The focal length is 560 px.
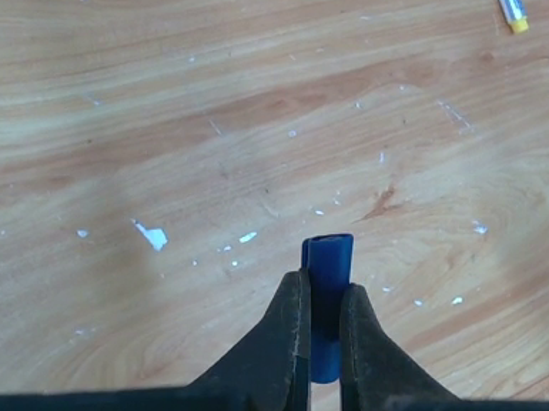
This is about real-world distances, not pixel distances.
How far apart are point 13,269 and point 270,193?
11.1 centimetres

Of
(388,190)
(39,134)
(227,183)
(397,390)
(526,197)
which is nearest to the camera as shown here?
(397,390)

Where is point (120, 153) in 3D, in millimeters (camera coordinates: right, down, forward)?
(-64, -22, 242)

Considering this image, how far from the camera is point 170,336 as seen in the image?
0.245 meters

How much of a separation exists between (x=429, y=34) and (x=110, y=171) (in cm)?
18.3

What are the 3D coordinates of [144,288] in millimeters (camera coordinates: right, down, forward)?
(-55, 36, 242)

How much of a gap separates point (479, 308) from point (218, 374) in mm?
252

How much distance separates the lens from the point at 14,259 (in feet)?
0.741

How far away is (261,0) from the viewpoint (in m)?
0.267

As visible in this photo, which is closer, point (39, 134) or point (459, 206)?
point (39, 134)

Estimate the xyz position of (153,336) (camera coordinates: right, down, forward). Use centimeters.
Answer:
(-5.1, 5.6, 24.2)

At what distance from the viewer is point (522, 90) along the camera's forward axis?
1.057 ft

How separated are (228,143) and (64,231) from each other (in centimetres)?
7.9

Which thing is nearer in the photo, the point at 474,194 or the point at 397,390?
the point at 397,390

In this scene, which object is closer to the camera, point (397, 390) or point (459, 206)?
point (397, 390)

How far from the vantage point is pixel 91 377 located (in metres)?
0.233

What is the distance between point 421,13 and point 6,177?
8.58 inches

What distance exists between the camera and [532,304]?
0.318 metres

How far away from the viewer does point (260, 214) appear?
262mm

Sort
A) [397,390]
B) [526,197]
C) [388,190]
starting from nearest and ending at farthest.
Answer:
[397,390] → [388,190] → [526,197]

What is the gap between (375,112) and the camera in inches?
11.25

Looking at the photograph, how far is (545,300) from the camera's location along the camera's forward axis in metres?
0.321

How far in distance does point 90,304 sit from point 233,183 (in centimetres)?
7.9
